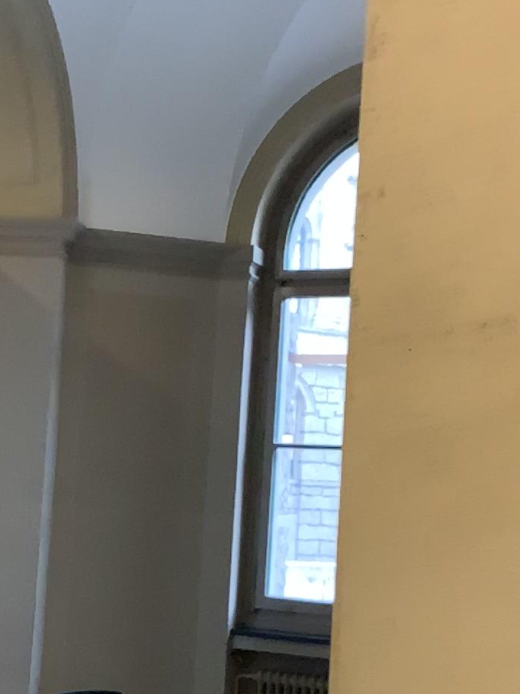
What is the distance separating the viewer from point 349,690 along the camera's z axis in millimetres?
2596

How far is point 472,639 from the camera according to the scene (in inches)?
96.7

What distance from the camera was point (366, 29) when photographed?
2.88 metres

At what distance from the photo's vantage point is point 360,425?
2.68 meters

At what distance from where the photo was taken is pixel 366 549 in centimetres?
263

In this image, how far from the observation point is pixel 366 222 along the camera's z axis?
9.08 feet

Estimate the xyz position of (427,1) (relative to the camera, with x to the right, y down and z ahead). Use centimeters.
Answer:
(37, -77, 278)

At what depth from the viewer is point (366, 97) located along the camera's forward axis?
9.26 feet

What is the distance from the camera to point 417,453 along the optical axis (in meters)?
2.61

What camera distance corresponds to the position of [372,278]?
2.74 m

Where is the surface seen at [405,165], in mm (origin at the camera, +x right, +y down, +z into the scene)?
(322, -400, 2737)
